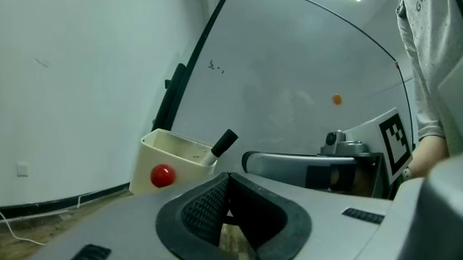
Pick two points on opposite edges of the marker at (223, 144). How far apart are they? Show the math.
Physical size ≈ 6.3 cm
Edges: (204, 165), (234, 132)
Apparent size = √((234 - 204)² + (165 - 132)²) = 45 px
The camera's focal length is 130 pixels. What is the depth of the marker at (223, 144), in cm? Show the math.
Distance = focal length · physical size / apparent size = 130 · 6.3 / 45 = 18.2 cm
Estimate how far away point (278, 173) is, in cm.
9.7
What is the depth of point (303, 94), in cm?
33.0
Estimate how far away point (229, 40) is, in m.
0.35
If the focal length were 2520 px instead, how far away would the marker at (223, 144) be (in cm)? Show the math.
Distance = focal length · physical size / apparent size = 2520 · 6.3 / 45 = 352.8 cm
